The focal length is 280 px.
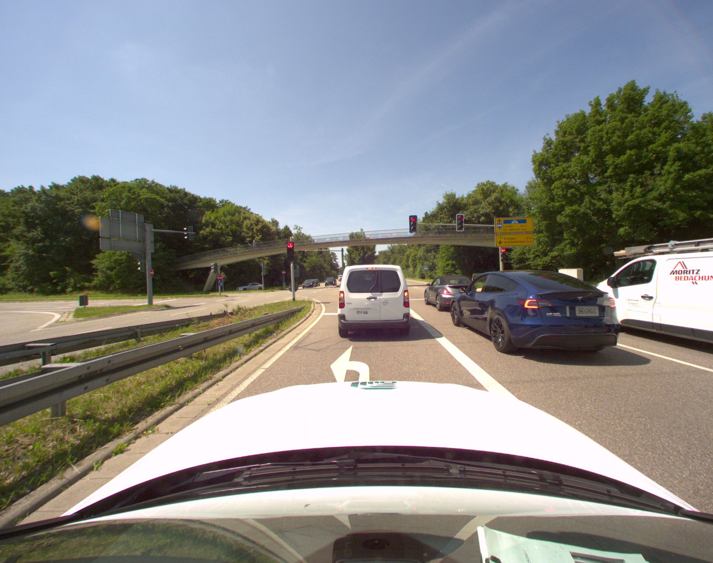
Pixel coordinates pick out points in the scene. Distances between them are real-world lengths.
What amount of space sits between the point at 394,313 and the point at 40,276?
211 feet

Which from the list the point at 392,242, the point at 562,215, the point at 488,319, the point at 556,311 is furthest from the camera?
the point at 392,242

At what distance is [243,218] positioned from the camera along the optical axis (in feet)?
203

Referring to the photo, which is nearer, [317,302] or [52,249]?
[317,302]

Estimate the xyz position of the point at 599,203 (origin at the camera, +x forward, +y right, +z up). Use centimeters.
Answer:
(1821, 1646, 519)

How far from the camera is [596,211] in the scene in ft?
61.2

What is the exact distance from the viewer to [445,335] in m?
6.94

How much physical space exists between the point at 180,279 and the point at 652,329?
60608mm

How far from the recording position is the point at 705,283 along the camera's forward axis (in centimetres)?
488

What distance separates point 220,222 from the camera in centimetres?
5831

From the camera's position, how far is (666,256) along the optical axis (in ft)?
18.3

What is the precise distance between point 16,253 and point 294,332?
7191cm

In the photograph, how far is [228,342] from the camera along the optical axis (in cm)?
639

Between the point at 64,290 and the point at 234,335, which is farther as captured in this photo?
the point at 64,290

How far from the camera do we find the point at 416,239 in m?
35.9

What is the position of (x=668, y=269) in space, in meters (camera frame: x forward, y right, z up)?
(5.53, 6.45, 0.25)

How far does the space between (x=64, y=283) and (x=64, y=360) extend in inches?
2257

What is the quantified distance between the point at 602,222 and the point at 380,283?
21.1m

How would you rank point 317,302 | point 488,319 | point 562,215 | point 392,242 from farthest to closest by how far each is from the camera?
point 392,242, point 562,215, point 317,302, point 488,319

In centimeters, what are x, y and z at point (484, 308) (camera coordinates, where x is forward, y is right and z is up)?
(618, 286, -59)

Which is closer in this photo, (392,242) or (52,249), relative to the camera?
(392,242)

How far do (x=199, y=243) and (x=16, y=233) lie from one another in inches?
1040

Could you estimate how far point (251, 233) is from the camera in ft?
192
